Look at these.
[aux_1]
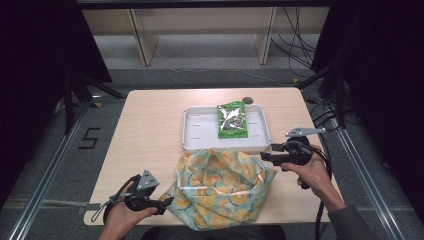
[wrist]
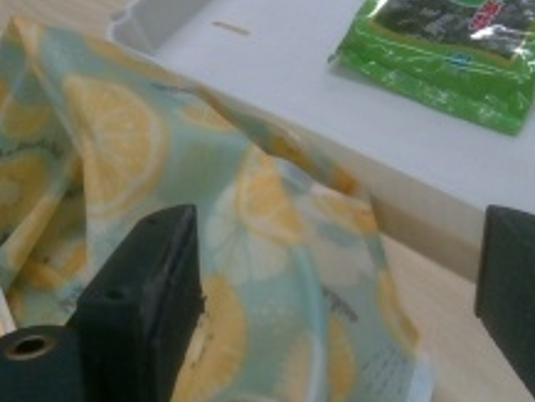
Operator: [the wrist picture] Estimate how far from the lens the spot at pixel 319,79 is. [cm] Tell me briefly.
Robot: Looks like 31.6 cm.
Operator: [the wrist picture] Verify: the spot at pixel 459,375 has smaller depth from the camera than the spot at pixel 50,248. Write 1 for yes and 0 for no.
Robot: 1
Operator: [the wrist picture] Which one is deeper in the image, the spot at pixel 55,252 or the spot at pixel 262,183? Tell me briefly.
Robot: It's the spot at pixel 55,252.
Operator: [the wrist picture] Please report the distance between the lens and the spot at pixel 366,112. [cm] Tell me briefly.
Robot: I'd say 29.2 cm.
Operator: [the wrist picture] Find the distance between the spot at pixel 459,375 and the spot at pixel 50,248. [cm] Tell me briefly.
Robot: Just about 21.0 cm.
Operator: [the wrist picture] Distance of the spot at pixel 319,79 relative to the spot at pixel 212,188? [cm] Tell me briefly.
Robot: Close to 14.6 cm.
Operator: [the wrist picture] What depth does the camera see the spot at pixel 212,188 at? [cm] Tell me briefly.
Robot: Its depth is about 19.7 cm.
